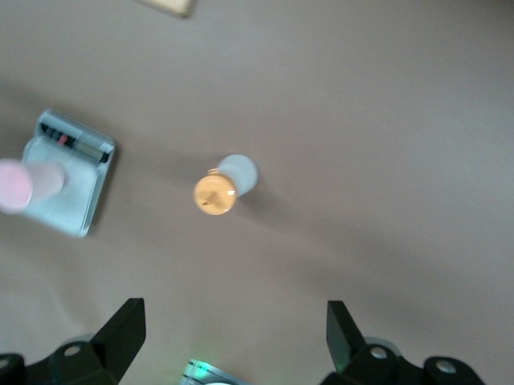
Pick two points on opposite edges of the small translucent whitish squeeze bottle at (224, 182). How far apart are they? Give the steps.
Physical size ≈ 5.1 cm
Edge pixels: (212, 169), (237, 197)
Size in the image = √((237 − 212)² + (197 − 169)²) = 38 px
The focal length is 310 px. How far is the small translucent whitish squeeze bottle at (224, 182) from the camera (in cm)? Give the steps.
Depth = focal length × physical size / size in the image = 310 × 5.1 / 38 = 41.6 cm
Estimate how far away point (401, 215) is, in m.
0.536
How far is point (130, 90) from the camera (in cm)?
54.2
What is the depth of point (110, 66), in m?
0.537
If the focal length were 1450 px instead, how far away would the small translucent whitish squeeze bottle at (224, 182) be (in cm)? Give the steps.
Depth = focal length × physical size / size in the image = 1450 × 5.1 / 38 = 194.6 cm
